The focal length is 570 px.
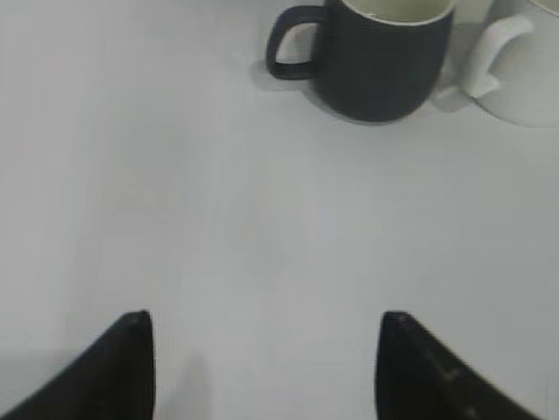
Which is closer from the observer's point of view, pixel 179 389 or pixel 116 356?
pixel 116 356

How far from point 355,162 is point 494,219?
0.092m

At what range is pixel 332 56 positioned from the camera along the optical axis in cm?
37.0

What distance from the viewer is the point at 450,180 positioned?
37.5 centimetres

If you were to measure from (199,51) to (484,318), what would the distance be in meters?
0.270

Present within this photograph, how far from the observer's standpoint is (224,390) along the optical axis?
0.924 ft

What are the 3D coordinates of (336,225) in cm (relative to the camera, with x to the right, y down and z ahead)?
(3.4, 0.9, 34.6)

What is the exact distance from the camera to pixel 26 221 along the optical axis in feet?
1.071

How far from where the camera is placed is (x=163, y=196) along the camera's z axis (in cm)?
34.7

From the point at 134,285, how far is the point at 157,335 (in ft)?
0.106

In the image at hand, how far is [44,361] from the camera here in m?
0.281

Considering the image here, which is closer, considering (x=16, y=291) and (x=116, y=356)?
(x=116, y=356)

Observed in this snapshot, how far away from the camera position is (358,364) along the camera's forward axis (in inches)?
11.66

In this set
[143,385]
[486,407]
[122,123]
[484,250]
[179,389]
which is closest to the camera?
[486,407]

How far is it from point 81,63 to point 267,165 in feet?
0.532

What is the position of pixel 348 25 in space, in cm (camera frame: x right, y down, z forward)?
(4.1, -11.2, 34.9)

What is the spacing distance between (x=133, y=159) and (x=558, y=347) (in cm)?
26.6

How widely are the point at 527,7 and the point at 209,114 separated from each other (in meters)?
0.210

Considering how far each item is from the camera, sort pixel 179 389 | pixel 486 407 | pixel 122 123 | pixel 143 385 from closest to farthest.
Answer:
pixel 486 407 → pixel 143 385 → pixel 179 389 → pixel 122 123

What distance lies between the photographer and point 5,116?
373mm

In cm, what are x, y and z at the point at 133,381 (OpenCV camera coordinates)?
(-2.6, 3.0, 10.1)

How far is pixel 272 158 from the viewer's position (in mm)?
373

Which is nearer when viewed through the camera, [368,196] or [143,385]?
[143,385]
